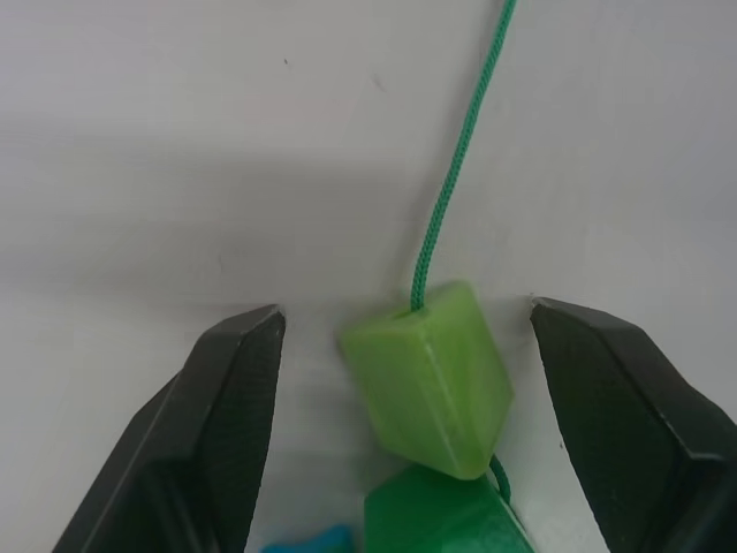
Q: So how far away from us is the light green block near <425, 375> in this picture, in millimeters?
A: 78 mm, roughly.
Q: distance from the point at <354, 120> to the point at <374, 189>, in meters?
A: Close to 0.016 m.
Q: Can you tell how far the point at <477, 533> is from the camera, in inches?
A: It's roughly 3.1 in from the lens.
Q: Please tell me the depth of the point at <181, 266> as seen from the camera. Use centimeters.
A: Estimated at 9.9 cm.
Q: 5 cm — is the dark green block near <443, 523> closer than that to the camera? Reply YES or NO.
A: NO
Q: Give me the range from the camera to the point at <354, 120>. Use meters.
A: About 0.098 m.
